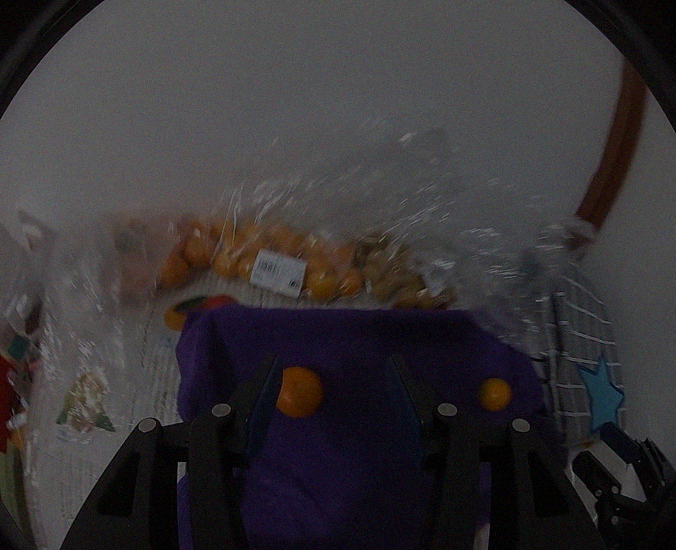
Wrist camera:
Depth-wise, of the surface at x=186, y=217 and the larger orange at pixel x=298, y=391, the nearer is the larger orange at pixel x=298, y=391.
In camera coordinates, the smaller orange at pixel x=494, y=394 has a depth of 20.1 cm.
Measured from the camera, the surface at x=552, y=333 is 25.9 cm away.
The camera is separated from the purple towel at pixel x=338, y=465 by 16.8 cm.
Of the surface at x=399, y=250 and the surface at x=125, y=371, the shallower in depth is the surface at x=125, y=371.
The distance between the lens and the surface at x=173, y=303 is 24.2 cm.
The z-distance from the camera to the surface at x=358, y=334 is 24.1 cm.
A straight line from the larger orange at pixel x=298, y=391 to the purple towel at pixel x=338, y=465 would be 6.8 cm long.
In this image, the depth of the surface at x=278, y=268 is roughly 26.6 cm.
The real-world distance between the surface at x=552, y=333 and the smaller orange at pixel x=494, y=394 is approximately 16.3 cm.
